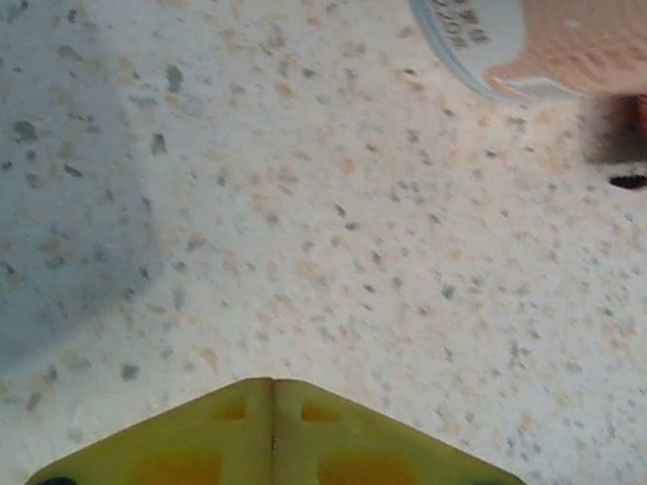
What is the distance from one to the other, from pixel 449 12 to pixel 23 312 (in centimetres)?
9.9

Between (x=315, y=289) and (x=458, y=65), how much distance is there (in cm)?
5.8

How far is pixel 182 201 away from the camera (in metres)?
0.112

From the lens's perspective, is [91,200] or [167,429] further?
[91,200]

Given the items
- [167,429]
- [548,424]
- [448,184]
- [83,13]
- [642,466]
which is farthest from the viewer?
[642,466]

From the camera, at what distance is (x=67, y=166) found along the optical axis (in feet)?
0.327

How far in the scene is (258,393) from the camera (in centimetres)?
8.6

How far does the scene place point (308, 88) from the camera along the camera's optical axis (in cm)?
12.3

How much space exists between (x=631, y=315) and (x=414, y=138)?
93 mm

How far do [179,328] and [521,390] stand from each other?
94mm

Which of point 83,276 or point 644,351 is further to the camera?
point 644,351

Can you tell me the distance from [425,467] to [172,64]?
0.076 m

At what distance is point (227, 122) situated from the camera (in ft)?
0.375

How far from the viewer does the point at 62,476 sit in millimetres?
65

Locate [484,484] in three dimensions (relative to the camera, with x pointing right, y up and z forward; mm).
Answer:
(16, -24, 68)

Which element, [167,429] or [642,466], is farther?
[642,466]

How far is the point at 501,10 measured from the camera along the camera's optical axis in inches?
4.67

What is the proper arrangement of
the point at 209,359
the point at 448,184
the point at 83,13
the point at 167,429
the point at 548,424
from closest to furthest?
the point at 167,429, the point at 83,13, the point at 209,359, the point at 448,184, the point at 548,424

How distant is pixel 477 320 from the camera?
0.509 feet

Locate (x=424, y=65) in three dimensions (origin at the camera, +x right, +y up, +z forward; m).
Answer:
(0.022, 0.039, 0.138)

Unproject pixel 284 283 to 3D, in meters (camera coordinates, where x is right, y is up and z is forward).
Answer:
(-0.008, -0.008, 0.125)

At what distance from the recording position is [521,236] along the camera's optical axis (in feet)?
0.525

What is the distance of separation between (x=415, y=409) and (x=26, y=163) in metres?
0.099
